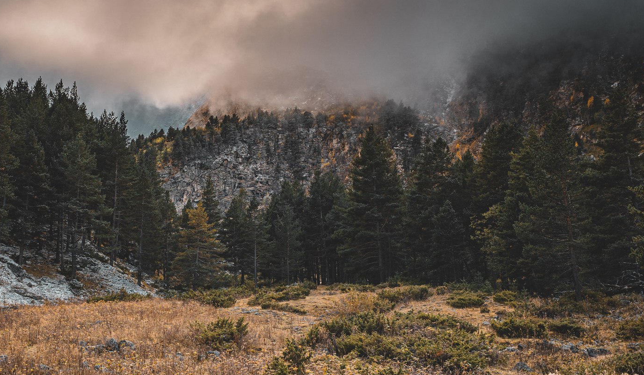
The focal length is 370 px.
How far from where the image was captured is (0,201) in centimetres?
3588

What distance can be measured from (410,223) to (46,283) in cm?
3615

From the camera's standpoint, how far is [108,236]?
123 feet

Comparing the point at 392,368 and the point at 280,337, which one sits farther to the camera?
the point at 280,337

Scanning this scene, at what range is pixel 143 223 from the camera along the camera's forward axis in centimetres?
4419

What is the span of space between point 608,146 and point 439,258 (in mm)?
14916

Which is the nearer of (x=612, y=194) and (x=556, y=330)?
(x=556, y=330)

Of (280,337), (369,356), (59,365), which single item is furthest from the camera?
(280,337)

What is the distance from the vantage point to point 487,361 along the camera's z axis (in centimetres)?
1098

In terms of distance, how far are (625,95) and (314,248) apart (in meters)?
35.9

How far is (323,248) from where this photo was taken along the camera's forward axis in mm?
51273

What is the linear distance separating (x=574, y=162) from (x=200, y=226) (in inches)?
1436

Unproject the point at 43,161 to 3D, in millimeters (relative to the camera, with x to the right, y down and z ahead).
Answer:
(-32248, -3093, 37985)

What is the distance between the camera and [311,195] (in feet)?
182

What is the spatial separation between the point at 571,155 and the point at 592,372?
19.5 m

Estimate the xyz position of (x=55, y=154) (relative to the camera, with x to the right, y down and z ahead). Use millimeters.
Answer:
(-34780, -4379, 43055)

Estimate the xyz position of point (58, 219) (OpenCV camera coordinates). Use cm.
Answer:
(-3223, 380, 3983)

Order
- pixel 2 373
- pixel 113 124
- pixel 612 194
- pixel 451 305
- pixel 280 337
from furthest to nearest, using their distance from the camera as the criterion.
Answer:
pixel 113 124 > pixel 612 194 > pixel 451 305 > pixel 280 337 > pixel 2 373

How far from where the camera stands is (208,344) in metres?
10.6

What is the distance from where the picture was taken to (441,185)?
39.1 metres

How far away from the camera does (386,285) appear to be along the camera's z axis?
3297cm

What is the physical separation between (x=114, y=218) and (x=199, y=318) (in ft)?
101

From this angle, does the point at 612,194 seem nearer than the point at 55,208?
Yes
